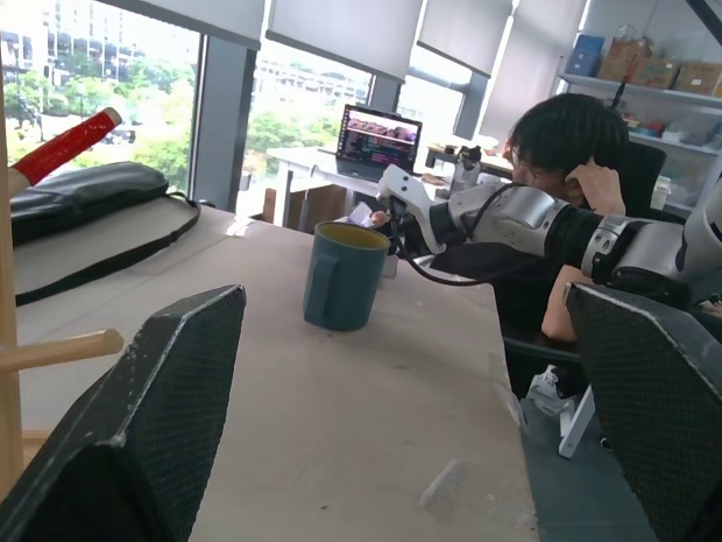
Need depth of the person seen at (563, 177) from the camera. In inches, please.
~36.3 in
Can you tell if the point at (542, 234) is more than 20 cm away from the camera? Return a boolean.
True
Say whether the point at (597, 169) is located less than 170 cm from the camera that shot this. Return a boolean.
True
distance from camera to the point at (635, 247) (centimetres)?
~38.7 cm
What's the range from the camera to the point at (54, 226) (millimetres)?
~508 mm
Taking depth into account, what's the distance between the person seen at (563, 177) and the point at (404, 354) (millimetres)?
~651 mm
